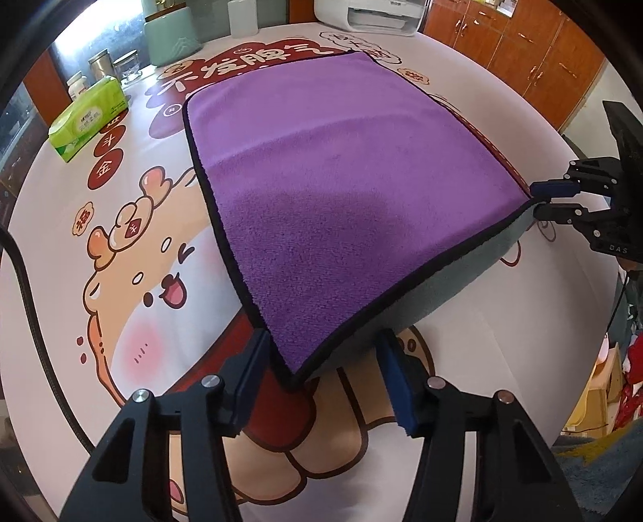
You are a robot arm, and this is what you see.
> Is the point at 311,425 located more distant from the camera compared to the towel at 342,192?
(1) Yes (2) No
2
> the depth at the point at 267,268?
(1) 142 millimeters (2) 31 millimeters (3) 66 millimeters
1
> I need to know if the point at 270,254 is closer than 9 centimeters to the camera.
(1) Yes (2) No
2
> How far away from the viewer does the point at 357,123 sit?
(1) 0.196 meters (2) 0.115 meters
1
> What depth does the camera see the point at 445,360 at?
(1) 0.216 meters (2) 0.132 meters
2
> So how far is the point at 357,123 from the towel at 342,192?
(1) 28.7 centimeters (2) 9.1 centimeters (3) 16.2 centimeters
2
